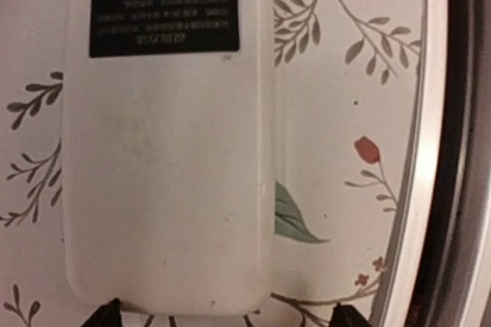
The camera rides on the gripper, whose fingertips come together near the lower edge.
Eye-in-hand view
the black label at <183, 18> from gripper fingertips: 8 cm
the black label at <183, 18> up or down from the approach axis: up
